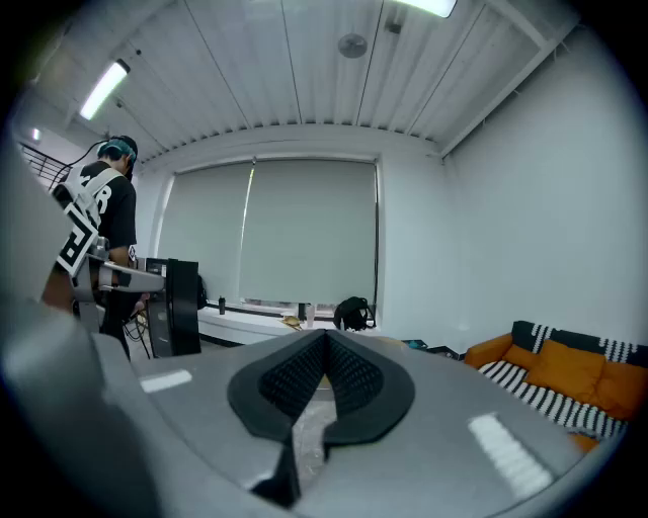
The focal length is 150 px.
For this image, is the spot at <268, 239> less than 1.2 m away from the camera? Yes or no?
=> No.
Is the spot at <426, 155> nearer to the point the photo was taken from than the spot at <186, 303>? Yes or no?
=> No.
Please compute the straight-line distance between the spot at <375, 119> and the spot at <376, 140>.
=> 0.26 m.
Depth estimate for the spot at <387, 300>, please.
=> 1.56 m.
